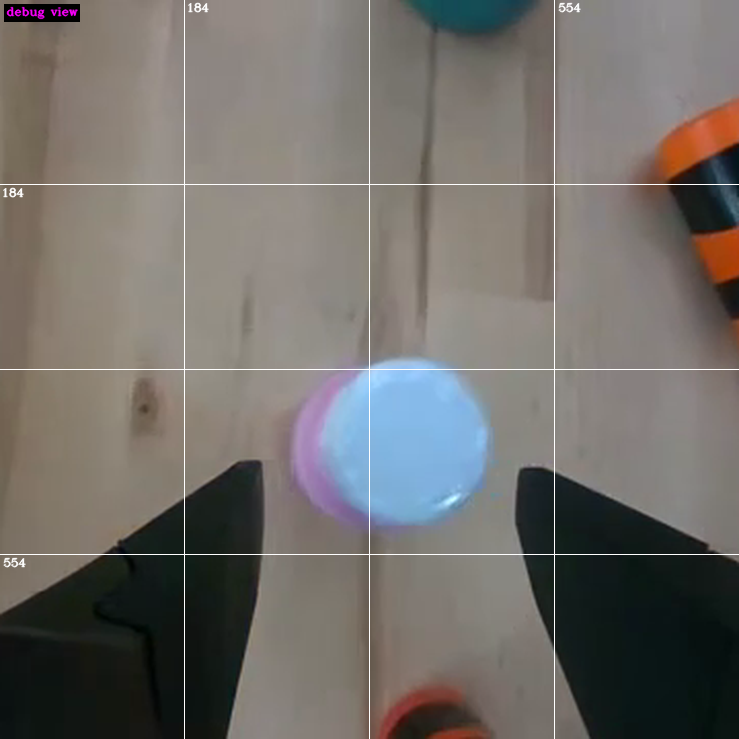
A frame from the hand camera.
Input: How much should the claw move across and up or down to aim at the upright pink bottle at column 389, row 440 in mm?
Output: Left 1 mm / up 11 mm
